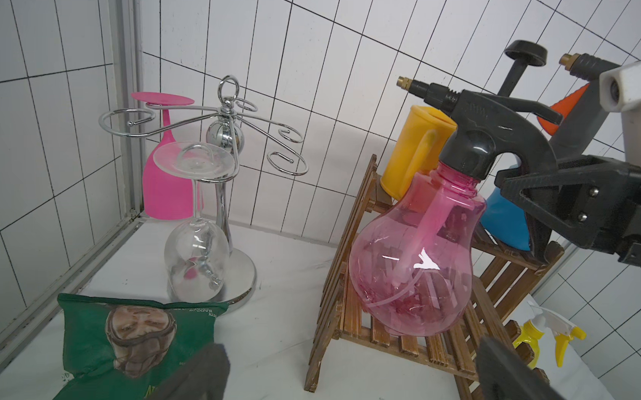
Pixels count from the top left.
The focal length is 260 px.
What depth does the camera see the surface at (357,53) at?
0.467 meters.
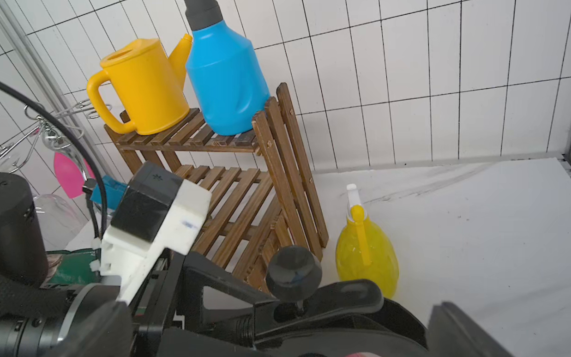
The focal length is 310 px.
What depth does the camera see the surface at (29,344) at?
0.184 meters.
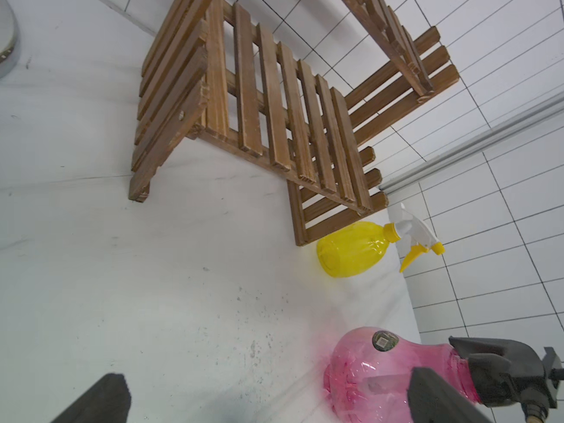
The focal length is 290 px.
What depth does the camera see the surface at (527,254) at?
0.676 meters.
